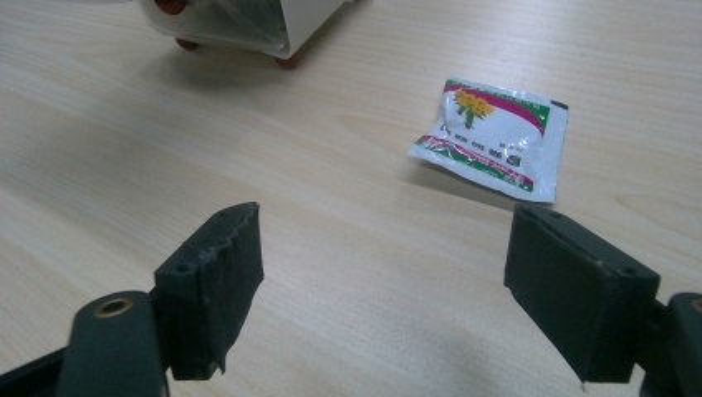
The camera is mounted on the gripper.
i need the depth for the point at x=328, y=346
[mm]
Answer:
134 mm
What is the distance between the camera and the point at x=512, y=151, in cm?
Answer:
17.7 cm
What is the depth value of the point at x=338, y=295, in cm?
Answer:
14.6 cm
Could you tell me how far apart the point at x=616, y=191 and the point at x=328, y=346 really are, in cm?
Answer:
14.7 cm
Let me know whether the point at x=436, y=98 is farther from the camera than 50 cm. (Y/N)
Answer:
N
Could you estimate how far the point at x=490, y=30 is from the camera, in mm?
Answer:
257 mm
